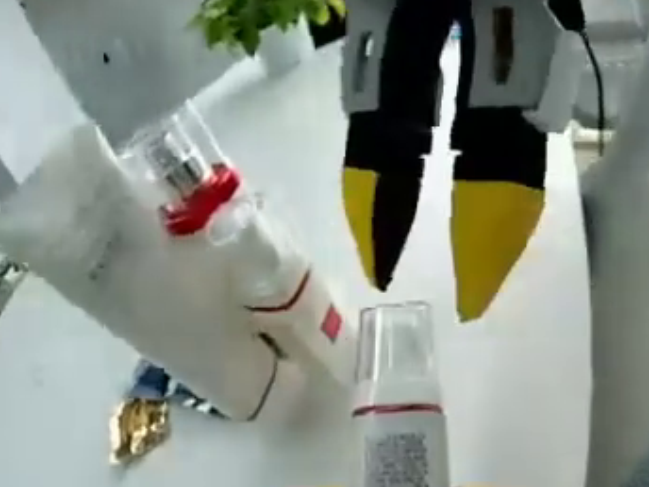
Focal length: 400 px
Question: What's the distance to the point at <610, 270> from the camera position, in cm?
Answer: The distance from the camera to the point at <610, 270> is 19.4 centimeters.

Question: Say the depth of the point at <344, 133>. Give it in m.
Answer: The point at <344, 133> appears at a camera distance of 0.481 meters.

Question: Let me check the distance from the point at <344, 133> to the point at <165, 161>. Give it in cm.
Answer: The segment joining the point at <344, 133> and the point at <165, 161> has a length of 34.7 centimeters.

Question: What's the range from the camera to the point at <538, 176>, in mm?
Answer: The z-distance from the camera to the point at <538, 176> is 101 millimeters.

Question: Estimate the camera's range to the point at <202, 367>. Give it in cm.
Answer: The z-distance from the camera to the point at <202, 367> is 16.7 centimeters.

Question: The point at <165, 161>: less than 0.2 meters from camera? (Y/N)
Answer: Y

